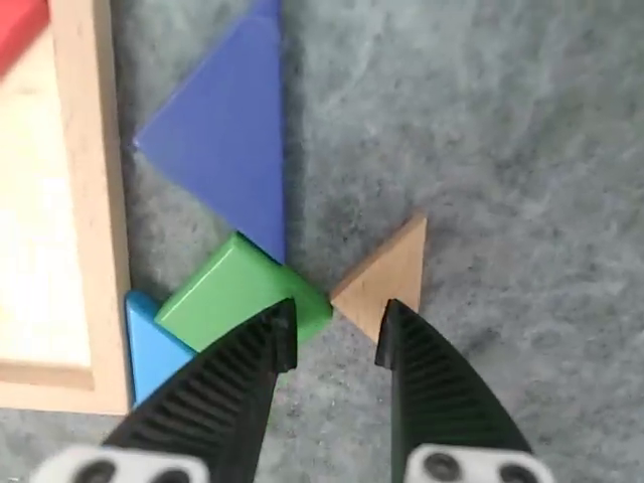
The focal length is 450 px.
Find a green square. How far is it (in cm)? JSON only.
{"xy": [237, 289], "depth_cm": 12.1}
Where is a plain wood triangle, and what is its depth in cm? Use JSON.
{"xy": [384, 283], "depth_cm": 12.1}
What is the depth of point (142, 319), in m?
0.125
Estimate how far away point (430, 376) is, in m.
0.096
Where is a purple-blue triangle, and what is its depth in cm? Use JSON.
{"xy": [229, 136], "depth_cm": 10.7}
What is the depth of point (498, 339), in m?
0.136
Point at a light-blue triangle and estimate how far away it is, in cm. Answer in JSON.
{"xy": [151, 342], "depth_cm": 12.8}
